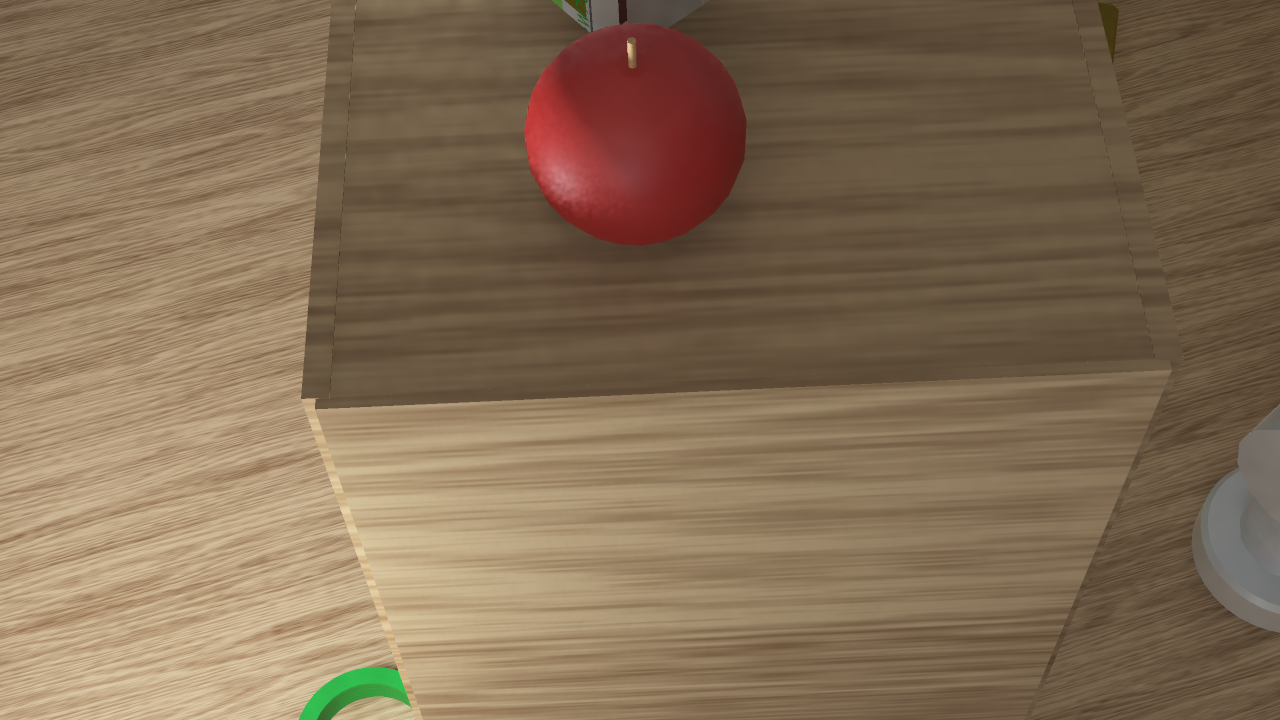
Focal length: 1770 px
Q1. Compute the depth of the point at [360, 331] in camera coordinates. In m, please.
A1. 0.533

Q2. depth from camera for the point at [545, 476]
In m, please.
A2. 0.557

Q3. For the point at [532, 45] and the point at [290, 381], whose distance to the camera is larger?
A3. point at [290, 381]

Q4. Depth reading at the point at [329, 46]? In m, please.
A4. 0.595

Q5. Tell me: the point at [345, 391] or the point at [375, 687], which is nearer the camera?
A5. point at [345, 391]

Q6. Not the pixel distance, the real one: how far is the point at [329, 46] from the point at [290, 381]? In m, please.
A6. 0.815

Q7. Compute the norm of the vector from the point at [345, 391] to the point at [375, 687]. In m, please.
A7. 0.743

